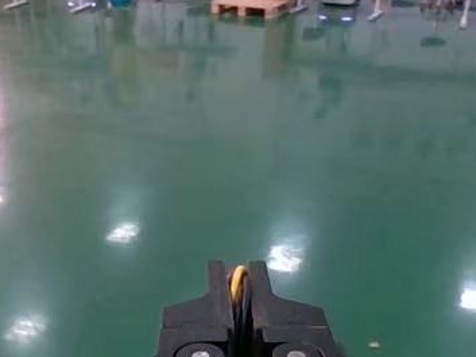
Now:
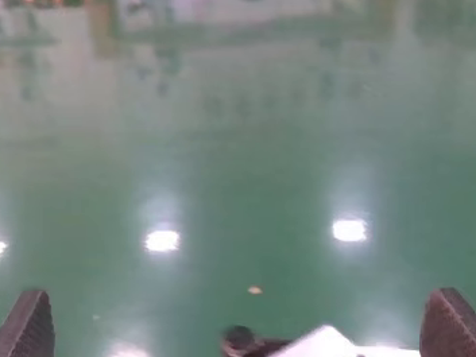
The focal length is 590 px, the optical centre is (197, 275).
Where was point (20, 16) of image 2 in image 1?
[202, 25]
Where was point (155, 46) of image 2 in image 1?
[322, 74]
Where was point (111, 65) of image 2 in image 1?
[280, 91]
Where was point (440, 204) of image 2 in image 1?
out of view
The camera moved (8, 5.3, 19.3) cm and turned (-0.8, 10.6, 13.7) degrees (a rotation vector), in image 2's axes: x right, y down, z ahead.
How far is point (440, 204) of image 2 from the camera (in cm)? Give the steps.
Same point in image 1: out of view, so can't triangulate
Estimated depth ~ 231.2 cm
